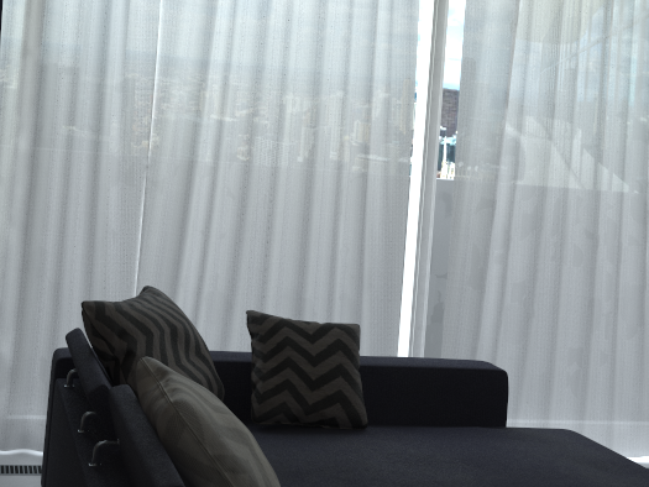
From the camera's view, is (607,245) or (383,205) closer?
(383,205)

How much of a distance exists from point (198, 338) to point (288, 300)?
97 centimetres

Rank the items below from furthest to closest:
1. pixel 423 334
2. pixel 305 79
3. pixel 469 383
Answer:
pixel 423 334, pixel 305 79, pixel 469 383

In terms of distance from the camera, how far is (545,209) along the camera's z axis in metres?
4.78

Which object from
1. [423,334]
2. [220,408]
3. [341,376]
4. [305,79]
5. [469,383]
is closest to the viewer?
[220,408]

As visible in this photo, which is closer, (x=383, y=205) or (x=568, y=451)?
(x=568, y=451)

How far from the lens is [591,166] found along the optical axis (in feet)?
15.8

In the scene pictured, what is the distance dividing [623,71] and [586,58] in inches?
6.9

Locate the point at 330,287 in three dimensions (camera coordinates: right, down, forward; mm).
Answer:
(24, 176, 4559)

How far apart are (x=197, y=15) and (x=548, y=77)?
60.6 inches

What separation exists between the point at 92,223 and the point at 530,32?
2023 millimetres

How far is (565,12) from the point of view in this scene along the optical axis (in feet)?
15.6

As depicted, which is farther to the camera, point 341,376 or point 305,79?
point 305,79

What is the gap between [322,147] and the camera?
14.9 ft

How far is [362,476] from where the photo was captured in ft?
10.6

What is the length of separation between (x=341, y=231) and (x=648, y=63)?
1568 millimetres

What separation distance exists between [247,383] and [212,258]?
77 centimetres

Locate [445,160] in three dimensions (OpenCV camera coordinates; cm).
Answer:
(54, -37, 485)

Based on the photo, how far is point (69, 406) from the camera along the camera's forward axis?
3247 millimetres

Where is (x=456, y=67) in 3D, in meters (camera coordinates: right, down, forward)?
(0.59, -0.78, 4.83)

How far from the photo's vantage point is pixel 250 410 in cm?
384

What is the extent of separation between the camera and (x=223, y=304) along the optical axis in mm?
4432

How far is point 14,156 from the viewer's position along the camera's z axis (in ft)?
13.7
